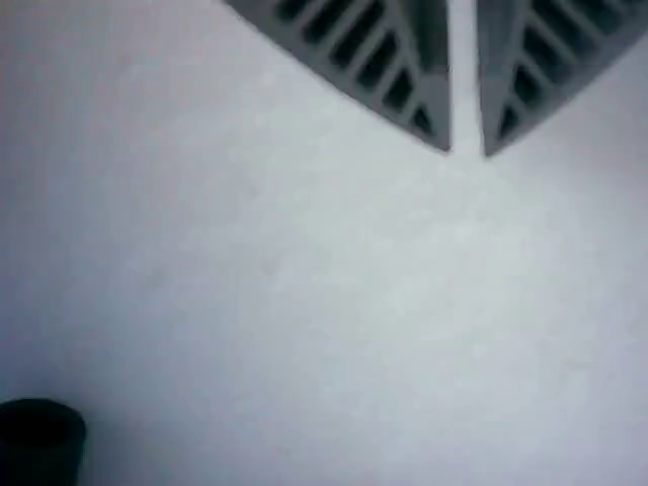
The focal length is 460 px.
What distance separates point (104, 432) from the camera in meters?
0.165

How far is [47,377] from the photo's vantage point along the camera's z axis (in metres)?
0.173

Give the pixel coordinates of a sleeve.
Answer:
[38,440]

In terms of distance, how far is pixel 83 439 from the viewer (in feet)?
0.514

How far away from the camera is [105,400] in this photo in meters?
0.170

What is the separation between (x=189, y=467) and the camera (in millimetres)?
159

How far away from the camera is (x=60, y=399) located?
0.557ft

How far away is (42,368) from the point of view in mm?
175

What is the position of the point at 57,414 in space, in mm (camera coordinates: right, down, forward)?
(-94, 61, 161)

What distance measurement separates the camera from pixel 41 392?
17.1cm
